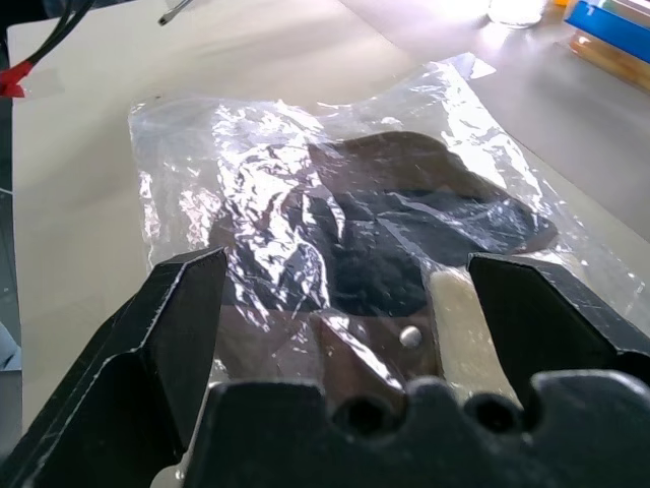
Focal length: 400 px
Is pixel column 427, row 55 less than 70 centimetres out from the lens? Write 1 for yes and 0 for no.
1
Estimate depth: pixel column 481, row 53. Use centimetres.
40.5 centimetres.
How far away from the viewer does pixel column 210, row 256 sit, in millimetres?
88 millimetres.
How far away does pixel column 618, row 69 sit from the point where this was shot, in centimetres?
35.4 centimetres.
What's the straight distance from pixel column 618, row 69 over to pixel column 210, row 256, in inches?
16.7 inches.
